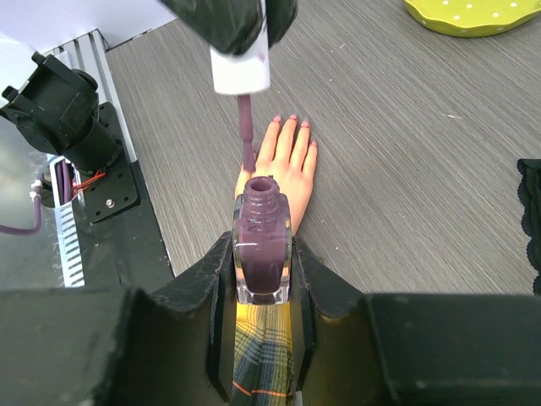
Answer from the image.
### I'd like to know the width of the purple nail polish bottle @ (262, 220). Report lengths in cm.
1.9 centimetres

